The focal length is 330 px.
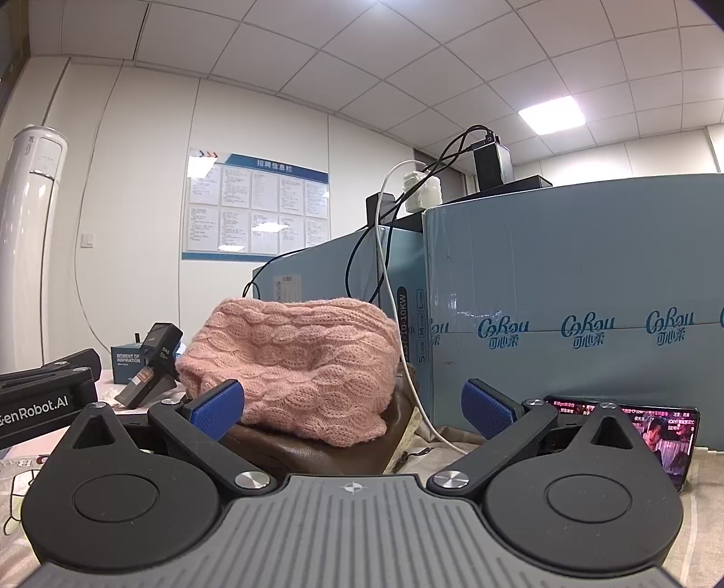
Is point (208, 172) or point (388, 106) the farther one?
point (388, 106)

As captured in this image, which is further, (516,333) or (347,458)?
(516,333)

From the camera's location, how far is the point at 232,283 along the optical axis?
7.003ft

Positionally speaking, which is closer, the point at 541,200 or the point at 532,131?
the point at 541,200

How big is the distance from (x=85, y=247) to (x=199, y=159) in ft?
3.135

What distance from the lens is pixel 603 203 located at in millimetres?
237

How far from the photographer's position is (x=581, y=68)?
64.81 inches

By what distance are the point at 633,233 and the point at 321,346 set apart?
11.90 inches

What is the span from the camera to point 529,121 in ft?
8.416

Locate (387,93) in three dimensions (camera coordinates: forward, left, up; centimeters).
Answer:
(239.9, -29.6, 171.3)

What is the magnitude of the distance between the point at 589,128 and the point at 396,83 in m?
2.070

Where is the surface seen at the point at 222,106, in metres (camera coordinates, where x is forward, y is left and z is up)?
(2.066, 0.947, 1.446)

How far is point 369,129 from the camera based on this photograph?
2.985m

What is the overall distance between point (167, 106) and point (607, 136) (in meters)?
4.084

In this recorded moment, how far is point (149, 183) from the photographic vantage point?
1.767 meters

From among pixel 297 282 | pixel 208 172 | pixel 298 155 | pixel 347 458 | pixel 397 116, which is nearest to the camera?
pixel 347 458

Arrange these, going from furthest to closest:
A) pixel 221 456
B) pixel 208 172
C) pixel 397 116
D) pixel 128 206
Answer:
pixel 397 116 > pixel 208 172 > pixel 128 206 > pixel 221 456

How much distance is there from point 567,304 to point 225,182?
7.484 feet

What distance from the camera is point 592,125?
2.387 metres

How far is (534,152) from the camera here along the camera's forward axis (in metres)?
3.205

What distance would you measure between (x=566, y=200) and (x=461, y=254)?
12.5 centimetres

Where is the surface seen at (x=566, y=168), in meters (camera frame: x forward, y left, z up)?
(3.083, -2.470, 1.524)

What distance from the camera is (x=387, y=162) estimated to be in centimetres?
311.8
